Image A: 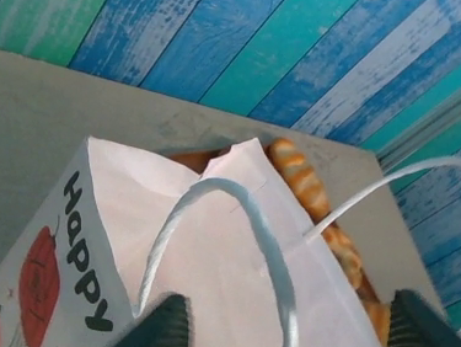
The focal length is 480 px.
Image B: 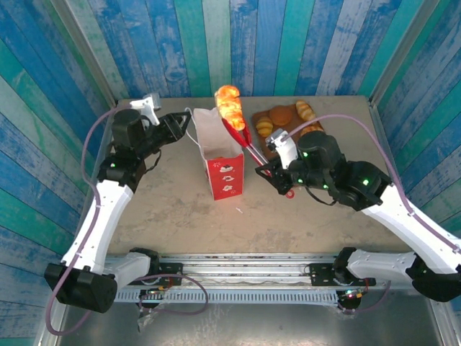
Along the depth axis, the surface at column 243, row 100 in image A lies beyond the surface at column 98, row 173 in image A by 54.1 cm.
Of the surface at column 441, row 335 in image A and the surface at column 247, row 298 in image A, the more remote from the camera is the surface at column 247, row 298 in image A.
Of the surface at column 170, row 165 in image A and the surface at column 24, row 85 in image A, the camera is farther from the surface at column 24, row 85 in image A.
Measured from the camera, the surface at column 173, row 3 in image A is 56.6 cm away.
